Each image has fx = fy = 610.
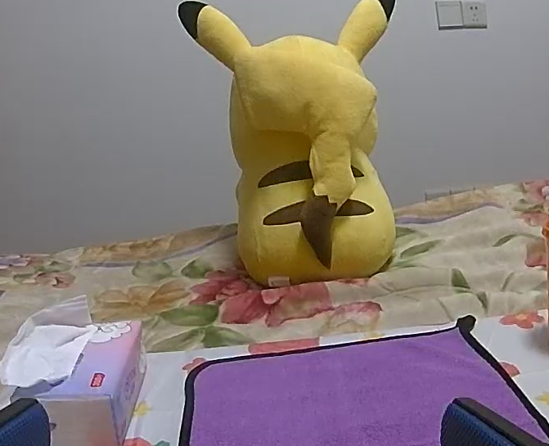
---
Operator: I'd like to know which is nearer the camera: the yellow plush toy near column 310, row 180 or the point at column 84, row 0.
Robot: yellow plush toy near column 310, row 180
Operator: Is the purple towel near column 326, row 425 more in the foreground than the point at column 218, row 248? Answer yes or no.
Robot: Yes.
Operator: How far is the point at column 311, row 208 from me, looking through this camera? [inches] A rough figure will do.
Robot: 31
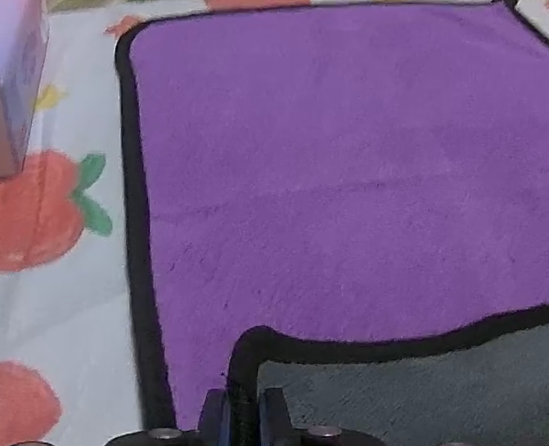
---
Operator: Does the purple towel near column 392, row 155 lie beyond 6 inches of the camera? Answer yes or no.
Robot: Yes.
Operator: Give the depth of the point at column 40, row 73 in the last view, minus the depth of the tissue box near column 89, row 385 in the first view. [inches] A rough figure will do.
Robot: -5
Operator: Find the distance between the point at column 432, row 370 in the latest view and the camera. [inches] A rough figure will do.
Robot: 7
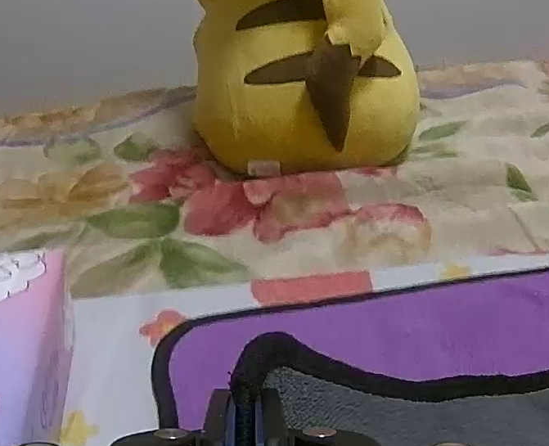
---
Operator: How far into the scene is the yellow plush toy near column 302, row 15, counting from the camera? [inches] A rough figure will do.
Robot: 21
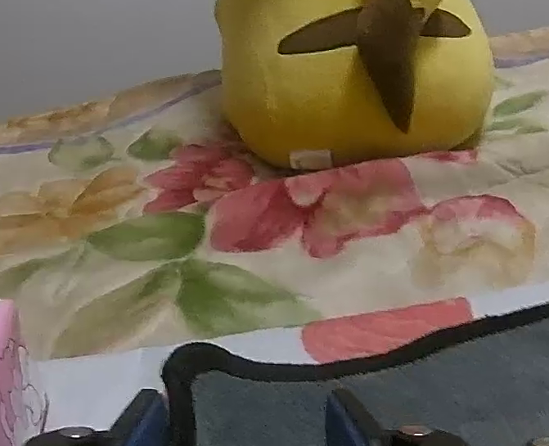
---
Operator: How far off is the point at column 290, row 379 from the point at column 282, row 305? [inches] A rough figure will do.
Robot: 4
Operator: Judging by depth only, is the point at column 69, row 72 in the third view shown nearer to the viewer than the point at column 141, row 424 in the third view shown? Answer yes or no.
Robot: No.
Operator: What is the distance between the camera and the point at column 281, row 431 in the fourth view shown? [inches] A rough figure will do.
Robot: 7
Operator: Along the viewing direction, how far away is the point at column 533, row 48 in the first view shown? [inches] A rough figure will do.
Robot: 71
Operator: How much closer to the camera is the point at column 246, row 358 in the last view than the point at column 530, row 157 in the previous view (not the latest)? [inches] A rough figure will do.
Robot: 15
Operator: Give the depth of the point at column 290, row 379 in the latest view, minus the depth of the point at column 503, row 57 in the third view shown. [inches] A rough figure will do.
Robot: -57
